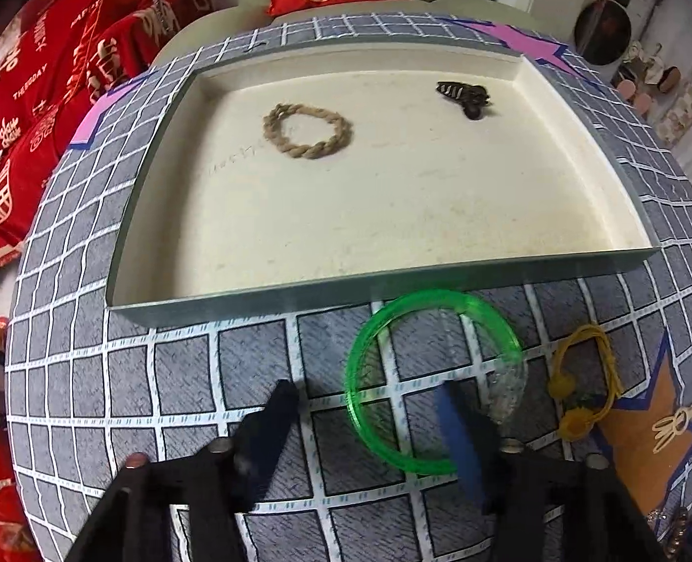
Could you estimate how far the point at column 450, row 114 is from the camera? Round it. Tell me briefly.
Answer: 19 centimetres or so.
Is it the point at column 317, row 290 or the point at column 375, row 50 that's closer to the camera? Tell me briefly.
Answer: The point at column 317, row 290 sits closer.
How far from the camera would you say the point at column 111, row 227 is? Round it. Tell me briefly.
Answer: Approximately 17 centimetres.
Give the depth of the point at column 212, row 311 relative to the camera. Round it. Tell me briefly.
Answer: It's roughly 12 centimetres from the lens.
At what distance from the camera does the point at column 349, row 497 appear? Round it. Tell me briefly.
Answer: Maybe 10 centimetres.
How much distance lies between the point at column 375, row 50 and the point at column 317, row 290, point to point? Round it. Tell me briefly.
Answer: About 22 centimetres.
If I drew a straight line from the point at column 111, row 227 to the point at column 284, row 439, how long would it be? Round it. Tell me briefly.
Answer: About 19 centimetres apart.
